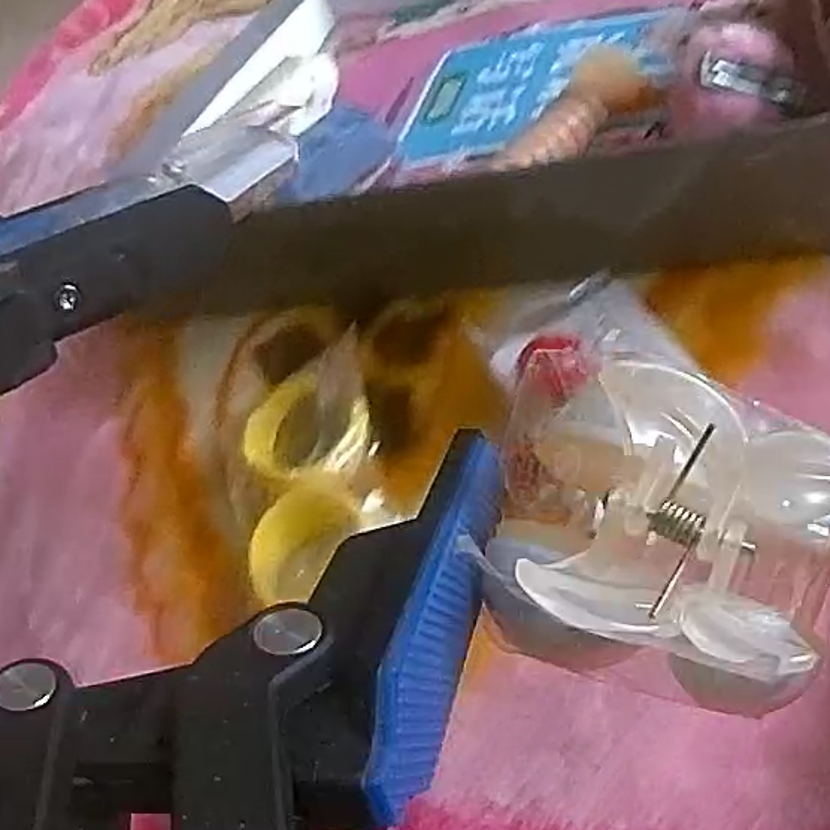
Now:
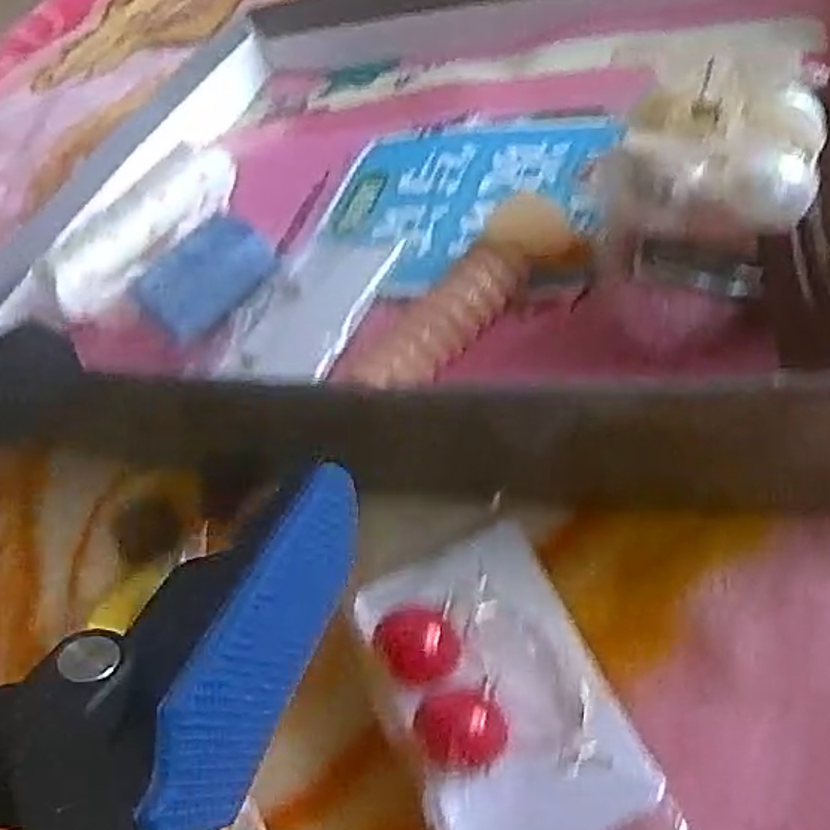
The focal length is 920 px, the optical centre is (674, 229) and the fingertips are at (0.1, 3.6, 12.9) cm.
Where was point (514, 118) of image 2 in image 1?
[571, 21]
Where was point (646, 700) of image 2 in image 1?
[746, 392]
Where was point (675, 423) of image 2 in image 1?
[747, 168]
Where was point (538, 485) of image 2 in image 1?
[635, 259]
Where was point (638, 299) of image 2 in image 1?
[703, 103]
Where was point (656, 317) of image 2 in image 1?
[718, 114]
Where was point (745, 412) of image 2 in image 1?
[798, 148]
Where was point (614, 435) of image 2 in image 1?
[694, 191]
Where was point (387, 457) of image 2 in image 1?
[512, 244]
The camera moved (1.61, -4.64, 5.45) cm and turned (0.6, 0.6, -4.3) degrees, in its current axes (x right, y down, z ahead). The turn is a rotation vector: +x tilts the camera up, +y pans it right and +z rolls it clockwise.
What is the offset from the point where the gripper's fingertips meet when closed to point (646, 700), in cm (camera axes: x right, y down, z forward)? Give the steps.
Match in image 1: (746, 392)
Lens distortion: too large to triangulate
Depth: about 15.5 cm
Right of the camera: about -0.5 cm
Down from the camera: about 8.8 cm
From the fingertips = (right, down, depth) - fingertips = (-0.5, 8.8, 15.5) - (0.1, 3.6, 12.9) = (-0.6, 5.2, 2.6) cm
Between the fingers? no
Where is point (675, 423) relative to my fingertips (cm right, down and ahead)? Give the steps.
Match in image 1: (747, 168)
Lens distortion: small
Corrected for the turn = (747, 168) rotated by (-0.6, -0.6, 4.3) degrees = (741, 183)
Shift in y = 183 - 423 = -240 px
Pixels from centre = 183 - 229 = -46 px
Depth = (focal length * move down - pixels from centre * move ahead) / shift = (920 * (-4.64) - (-46) * 5.45) / (-240) = (-4268.8 - (-250.7)) / (-240) = -4018.1 / (-240) = 16.7 cm
Right of the camera = (x - centre x) * depth / focal length = (675 - 674) * 16.7 / 920 = 0.0 cm
Down from the camera = (y - centre y) * depth / focal length = (423 - 229) * 16.7 / 920 = 3.5 cm
From the fingertips = (right, down, depth) - fingertips = (0.0, 3.5, 16.7) - (0.1, 3.6, 12.9) = (-0.1, -0.1, 3.8) cm
Between the fingers? no
